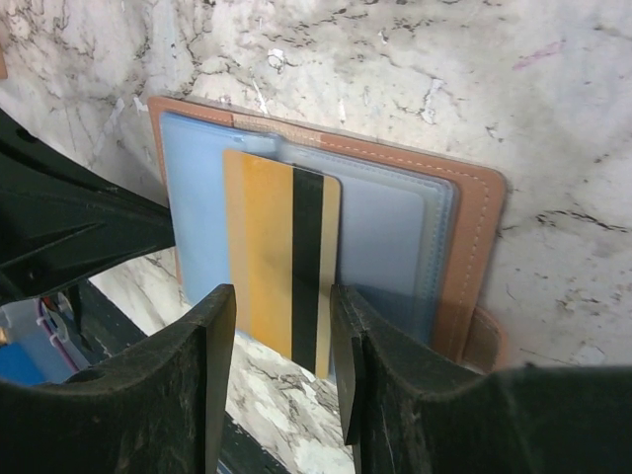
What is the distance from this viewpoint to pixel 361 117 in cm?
13.3

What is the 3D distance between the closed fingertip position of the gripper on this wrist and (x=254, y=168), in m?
0.047

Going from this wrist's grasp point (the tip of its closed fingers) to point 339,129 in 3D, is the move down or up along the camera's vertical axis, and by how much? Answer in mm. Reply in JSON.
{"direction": "up", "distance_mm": 54}

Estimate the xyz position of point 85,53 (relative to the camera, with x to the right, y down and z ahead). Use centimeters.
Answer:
(-12.7, -10.1, 23.1)

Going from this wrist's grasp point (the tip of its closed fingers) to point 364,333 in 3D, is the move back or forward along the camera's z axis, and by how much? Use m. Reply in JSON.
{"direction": "back", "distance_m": 0.050}

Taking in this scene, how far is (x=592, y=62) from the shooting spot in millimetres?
92

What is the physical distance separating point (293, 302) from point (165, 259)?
0.115 metres

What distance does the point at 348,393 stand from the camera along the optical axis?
11.4 centimetres

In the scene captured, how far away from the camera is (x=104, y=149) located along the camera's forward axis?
255 millimetres

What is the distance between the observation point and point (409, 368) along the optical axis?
3.01 inches

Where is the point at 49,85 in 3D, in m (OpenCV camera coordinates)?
(-0.175, -0.100, 0.274)

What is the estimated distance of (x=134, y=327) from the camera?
0.325 m

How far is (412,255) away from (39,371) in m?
0.758

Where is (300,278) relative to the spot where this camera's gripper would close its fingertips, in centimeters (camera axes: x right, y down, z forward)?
(0.5, -0.3, 1.4)

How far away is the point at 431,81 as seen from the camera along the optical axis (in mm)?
115

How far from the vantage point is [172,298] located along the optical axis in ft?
0.863

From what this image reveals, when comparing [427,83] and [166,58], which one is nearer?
[427,83]

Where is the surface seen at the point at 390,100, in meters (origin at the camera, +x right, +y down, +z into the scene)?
(0.021, -0.040, 0.125)

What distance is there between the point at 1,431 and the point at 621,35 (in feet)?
0.388

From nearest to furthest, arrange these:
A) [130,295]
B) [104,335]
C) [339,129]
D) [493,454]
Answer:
[493,454], [339,129], [130,295], [104,335]

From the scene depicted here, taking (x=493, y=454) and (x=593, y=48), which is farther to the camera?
(x=593, y=48)

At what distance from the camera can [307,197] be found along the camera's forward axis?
5.75 inches

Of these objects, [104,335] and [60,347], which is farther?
[60,347]

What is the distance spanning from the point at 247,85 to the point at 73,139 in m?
0.181

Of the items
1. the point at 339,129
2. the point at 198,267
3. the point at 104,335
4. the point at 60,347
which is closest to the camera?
the point at 339,129

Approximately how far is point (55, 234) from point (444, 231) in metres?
0.167

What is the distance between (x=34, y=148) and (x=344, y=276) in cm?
14.9
